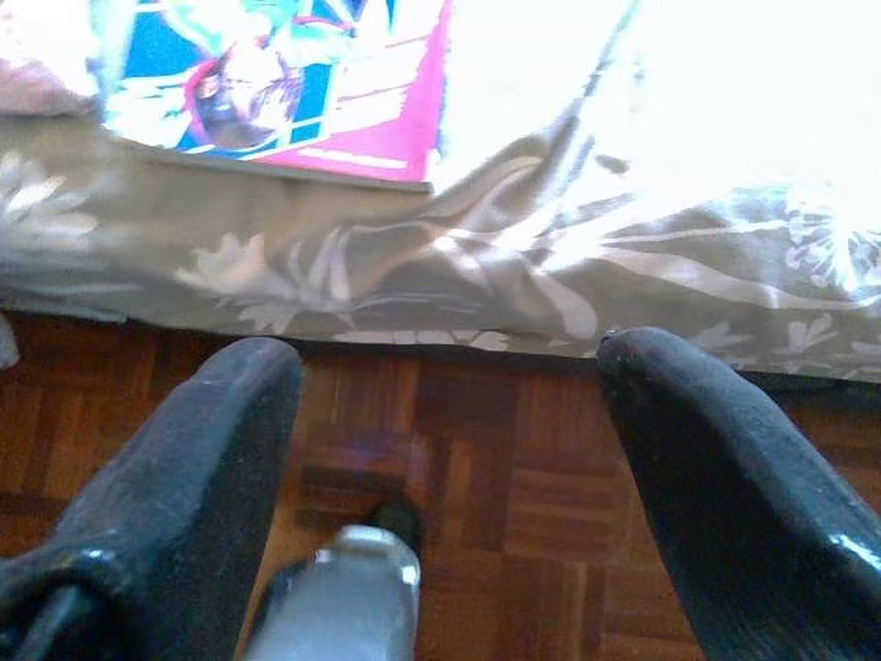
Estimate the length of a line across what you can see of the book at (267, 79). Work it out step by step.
True size ≈ 16.9 cm
Opposite edges: (123, 66), (442, 96)
Size in pixels = √((442 - 123)² + (96 - 66)²) = 320 px
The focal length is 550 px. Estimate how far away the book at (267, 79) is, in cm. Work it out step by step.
Distance = focal length · true size / size in pixels = 550 · 16.9 / 320 = 29.0 cm
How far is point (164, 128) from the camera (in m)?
0.300
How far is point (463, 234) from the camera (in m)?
0.330
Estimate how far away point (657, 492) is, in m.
0.083
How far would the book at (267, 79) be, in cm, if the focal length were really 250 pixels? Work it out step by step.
Distance = focal length · true size / size in pixels = 250 · 16.9 / 320 = 13.2 cm
